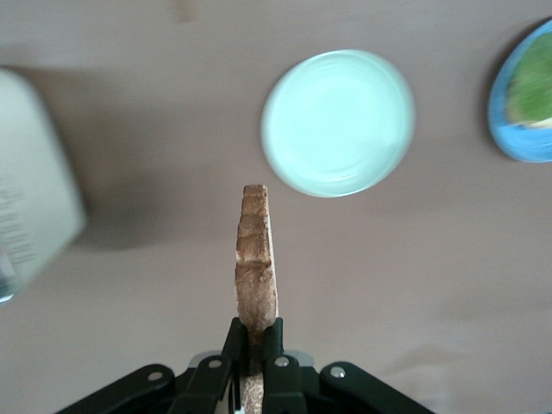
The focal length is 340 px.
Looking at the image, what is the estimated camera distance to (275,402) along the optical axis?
89mm

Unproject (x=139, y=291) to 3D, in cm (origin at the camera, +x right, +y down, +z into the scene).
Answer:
(-24.9, 14.4, 59.5)

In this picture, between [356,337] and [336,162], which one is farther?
[356,337]

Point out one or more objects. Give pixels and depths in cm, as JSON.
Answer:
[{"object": "slice", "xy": [257, 259], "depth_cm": 15.0}]

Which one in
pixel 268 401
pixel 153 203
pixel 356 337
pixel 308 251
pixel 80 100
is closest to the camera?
pixel 268 401

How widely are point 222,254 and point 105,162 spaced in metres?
0.23

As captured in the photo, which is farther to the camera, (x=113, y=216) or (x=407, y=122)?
(x=113, y=216)

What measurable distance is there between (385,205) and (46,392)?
79.2 centimetres

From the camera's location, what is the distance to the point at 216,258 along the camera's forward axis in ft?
1.88

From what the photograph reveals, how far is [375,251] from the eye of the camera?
22.97 inches

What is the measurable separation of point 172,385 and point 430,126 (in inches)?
19.43

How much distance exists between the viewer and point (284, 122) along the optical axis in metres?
0.47

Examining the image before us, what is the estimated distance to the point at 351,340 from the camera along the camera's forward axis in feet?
2.23

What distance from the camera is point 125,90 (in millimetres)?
446

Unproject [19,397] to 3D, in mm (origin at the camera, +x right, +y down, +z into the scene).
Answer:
(-548, 394, 703)

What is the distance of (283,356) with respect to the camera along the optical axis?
0.392 feet

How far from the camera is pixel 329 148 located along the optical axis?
1.609 feet

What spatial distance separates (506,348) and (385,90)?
62.9 cm
